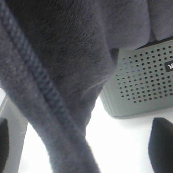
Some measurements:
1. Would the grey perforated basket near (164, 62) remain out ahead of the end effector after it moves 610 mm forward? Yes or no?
no
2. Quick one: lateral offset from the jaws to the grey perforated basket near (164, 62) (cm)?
right 13.9 cm
